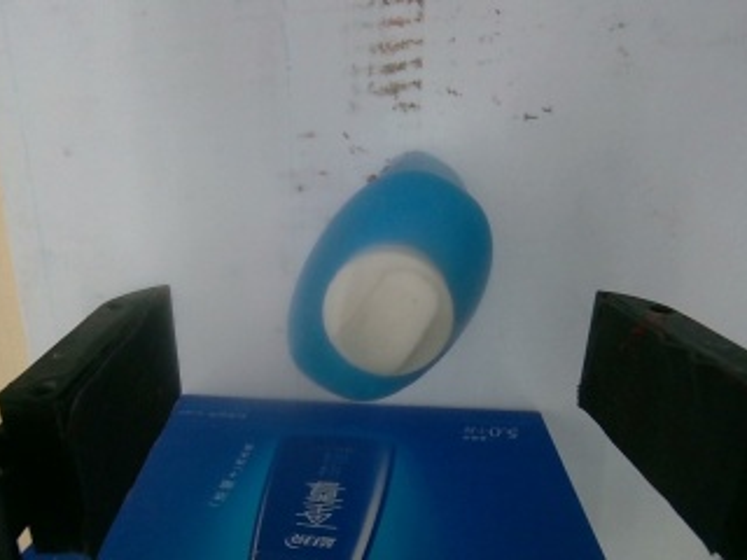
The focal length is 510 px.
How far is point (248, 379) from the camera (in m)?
0.351
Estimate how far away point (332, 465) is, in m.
0.280
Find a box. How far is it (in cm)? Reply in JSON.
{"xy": [281, 479], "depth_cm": 27.0}
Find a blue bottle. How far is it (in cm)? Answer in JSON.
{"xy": [393, 276], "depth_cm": 12.0}
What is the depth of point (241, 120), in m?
0.309
